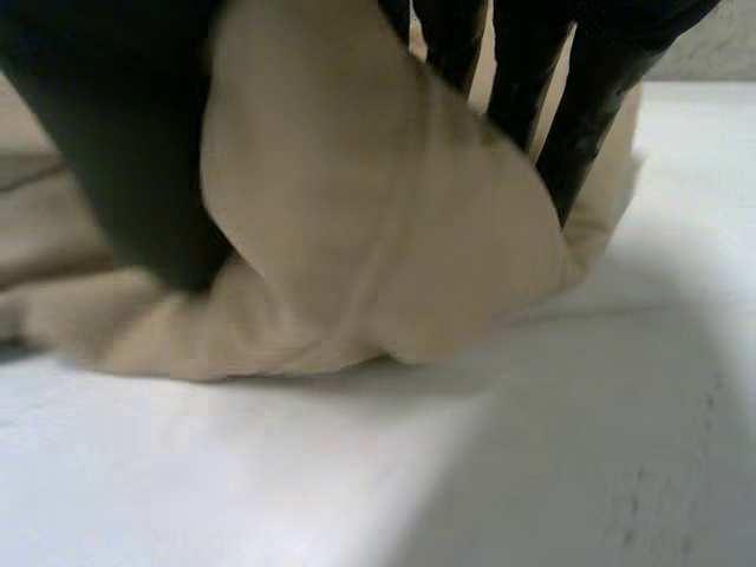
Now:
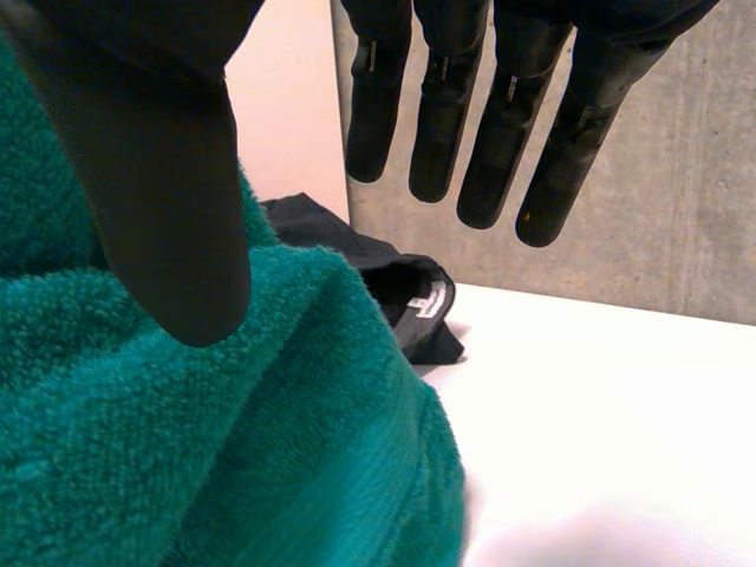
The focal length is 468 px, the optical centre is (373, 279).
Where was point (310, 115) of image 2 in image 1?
out of view
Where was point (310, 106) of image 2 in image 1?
out of view
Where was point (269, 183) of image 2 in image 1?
out of view
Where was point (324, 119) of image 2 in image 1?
out of view
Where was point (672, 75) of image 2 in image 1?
out of view
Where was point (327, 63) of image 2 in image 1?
out of view
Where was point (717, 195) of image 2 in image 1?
out of view
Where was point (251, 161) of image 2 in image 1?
out of view
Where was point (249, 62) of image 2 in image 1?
out of view
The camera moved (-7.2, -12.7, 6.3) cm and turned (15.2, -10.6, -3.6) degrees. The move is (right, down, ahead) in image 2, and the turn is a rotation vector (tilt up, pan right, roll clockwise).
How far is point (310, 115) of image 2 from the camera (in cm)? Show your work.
In image 1: out of view, so can't triangulate
Depth ≈ 82.4 cm
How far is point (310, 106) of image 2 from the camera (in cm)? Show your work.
In image 1: out of view, so can't triangulate
Depth ≈ 82.3 cm
